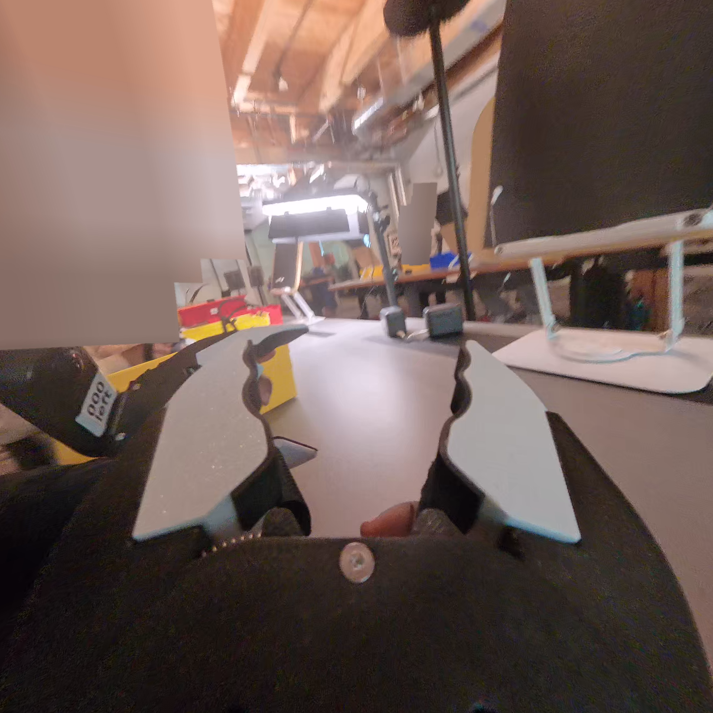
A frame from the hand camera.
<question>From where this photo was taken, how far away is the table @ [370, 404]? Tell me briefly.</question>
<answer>41.2 centimetres, roughly.</answer>
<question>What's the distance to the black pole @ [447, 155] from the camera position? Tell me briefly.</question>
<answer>Approximately 144.1 centimetres.</answer>
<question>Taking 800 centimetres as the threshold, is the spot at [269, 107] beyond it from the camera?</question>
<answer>no</answer>
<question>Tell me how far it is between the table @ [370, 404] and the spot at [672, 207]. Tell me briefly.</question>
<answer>Somewhere around 37.2 centimetres.</answer>
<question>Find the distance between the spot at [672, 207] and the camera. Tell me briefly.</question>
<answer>The spot at [672, 207] sits about 28.3 centimetres away.</answer>
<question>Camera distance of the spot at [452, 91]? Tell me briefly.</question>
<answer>436.8 centimetres from the camera.</answer>
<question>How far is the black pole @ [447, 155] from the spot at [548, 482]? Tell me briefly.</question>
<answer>It comes to 174.3 centimetres.</answer>
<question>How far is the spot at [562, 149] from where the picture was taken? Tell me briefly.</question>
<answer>That's 36.1 centimetres.</answer>
